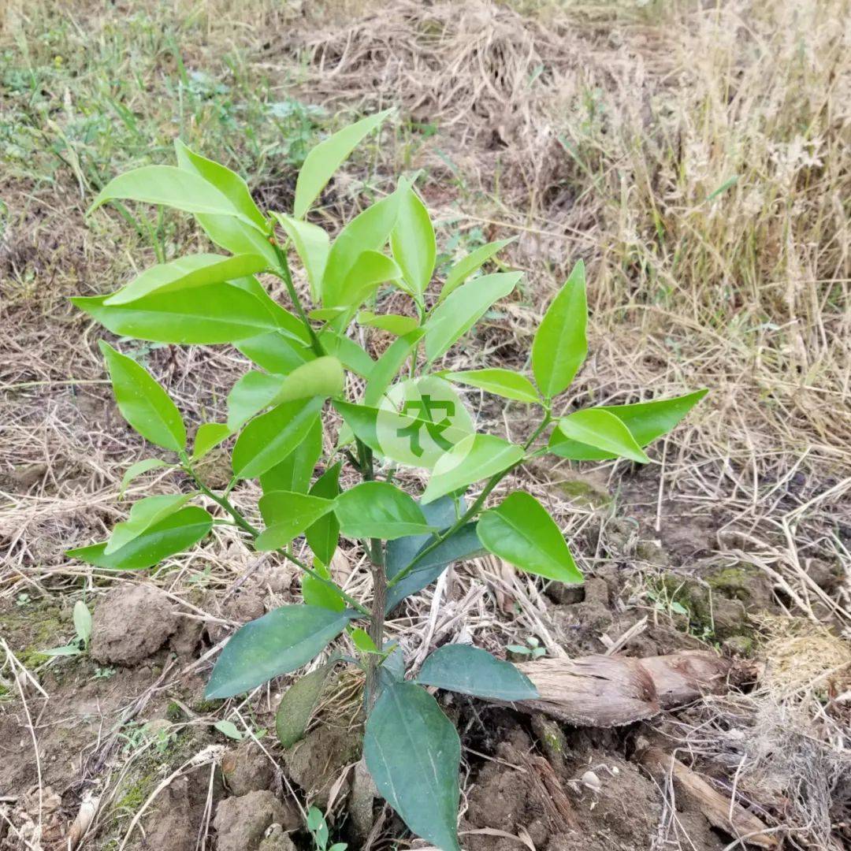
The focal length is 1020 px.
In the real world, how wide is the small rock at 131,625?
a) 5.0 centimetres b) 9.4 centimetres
a)
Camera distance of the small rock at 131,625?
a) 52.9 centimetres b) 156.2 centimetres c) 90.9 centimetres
a)
